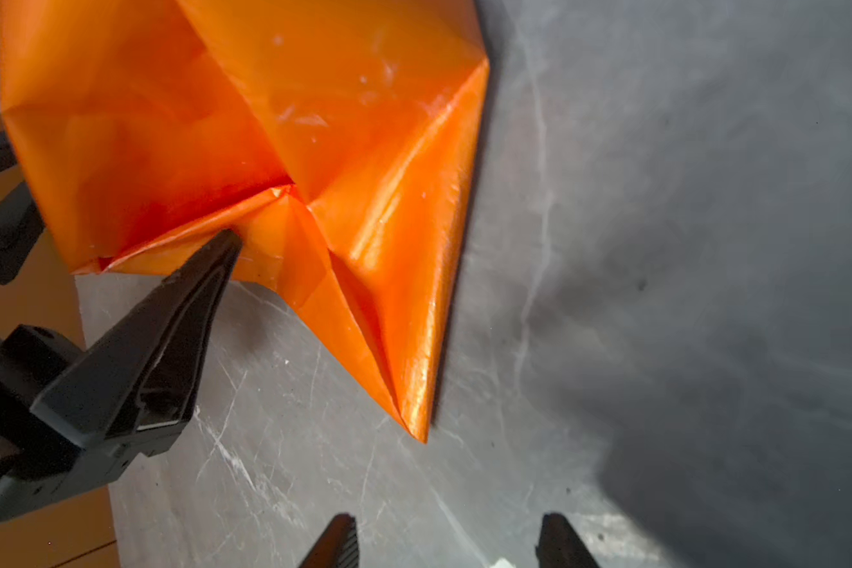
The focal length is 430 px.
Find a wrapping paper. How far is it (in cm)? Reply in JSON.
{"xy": [247, 68], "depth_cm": 9.0}
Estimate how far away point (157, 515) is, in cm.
39.8
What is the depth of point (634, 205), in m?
0.094
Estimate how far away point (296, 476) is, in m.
0.209
